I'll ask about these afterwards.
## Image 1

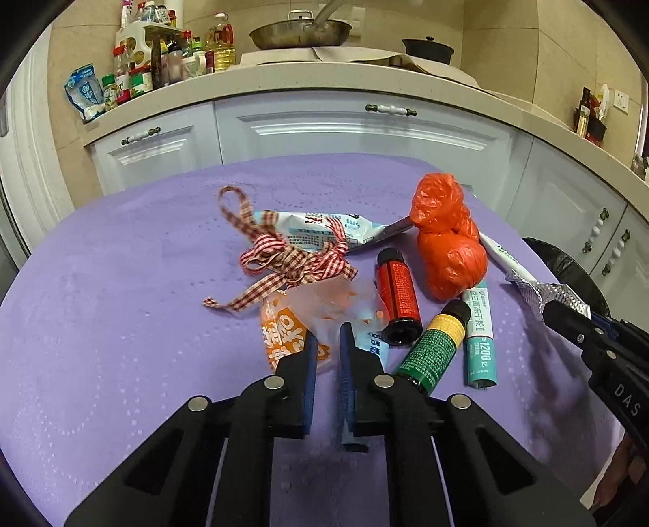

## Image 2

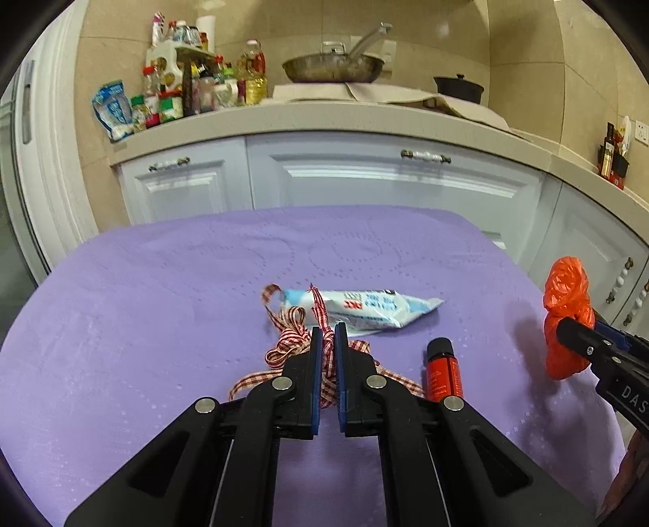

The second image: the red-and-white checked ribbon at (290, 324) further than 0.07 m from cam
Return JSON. {"answer": true}
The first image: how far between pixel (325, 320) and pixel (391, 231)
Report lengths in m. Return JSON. {"answer_m": 0.090}
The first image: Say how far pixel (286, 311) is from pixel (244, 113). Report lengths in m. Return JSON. {"answer_m": 0.510}
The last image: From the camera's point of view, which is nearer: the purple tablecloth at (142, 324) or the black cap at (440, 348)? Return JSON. {"answer": "black cap"}
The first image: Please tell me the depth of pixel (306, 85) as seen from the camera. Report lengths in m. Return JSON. {"answer_m": 0.403}
